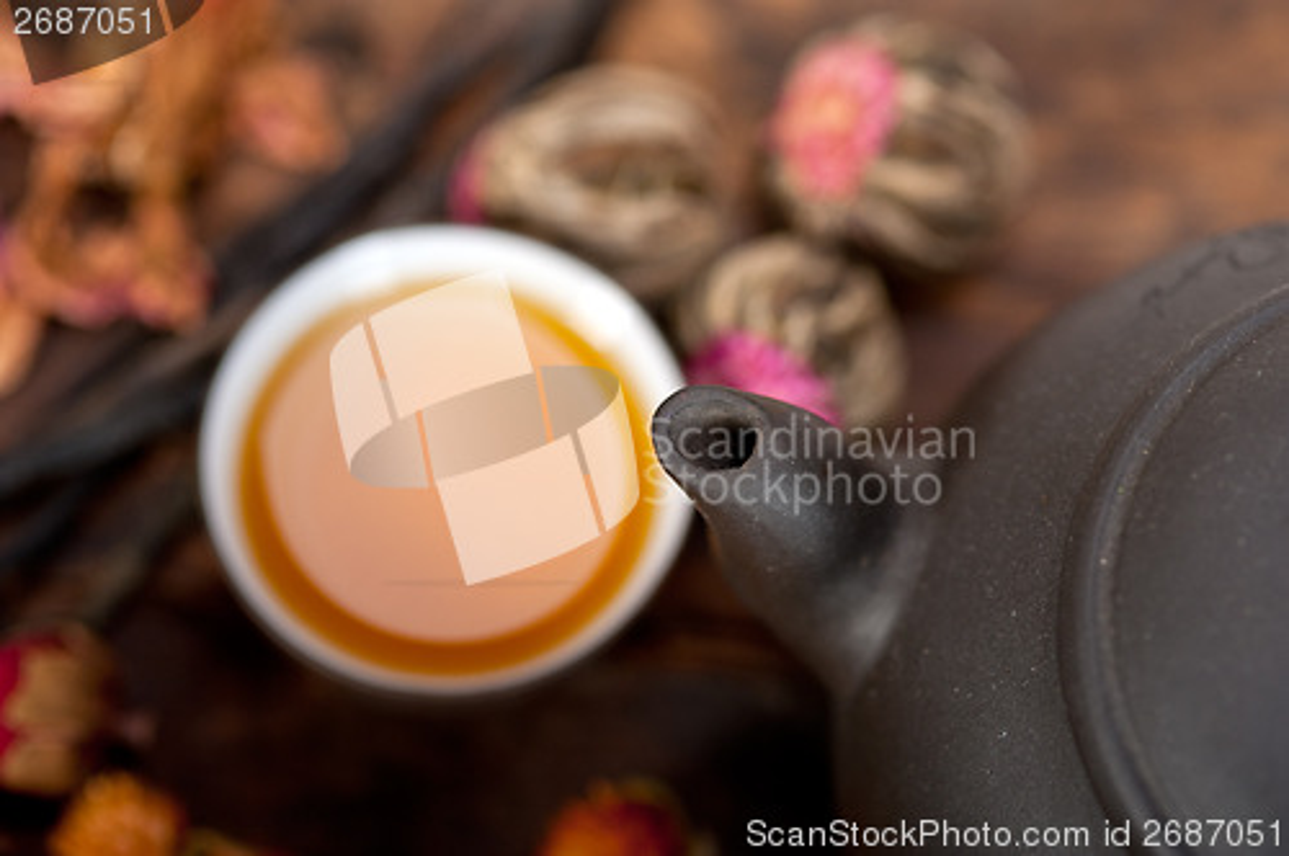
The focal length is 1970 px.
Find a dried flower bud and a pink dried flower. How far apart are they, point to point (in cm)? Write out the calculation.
Dried flower bud: at (901, 143), depth ≈ 26.1 cm
Pink dried flower: at (833, 117), depth ≈ 26.2 cm
Offset in the image plane ≈ 0.9 cm
Depth offset = 26.2 - 26.1 = 0.1 cm
Straight-line distance = √(offset in the image plane² + depth offset²) = √(0.9² + 0.1²) = 0.9 cm
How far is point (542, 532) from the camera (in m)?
0.22
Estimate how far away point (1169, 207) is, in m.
0.28
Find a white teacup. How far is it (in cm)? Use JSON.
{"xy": [380, 279], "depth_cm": 24.1}
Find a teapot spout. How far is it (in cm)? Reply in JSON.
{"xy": [792, 522], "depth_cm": 18.8}
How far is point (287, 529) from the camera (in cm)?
23.4
